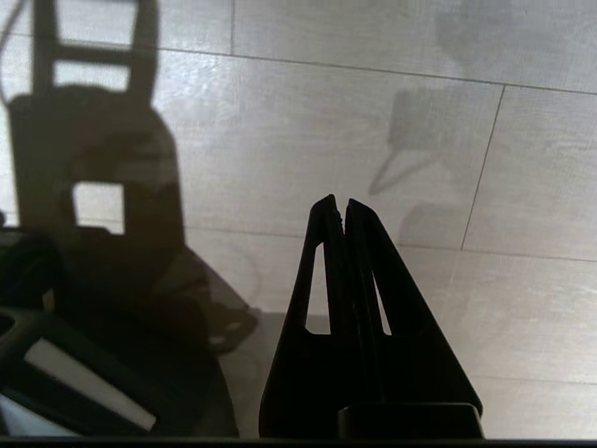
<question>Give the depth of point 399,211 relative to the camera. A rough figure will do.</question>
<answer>Approx. 45 centimeters.</answer>
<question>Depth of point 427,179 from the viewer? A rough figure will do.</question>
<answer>Approx. 44 centimeters.</answer>
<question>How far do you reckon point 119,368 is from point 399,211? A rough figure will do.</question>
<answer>Approx. 32 centimeters.</answer>
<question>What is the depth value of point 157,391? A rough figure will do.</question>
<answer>Approx. 36 centimeters.</answer>
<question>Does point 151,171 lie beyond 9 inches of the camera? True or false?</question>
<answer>True.</answer>
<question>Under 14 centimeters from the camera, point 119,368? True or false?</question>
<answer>False.</answer>
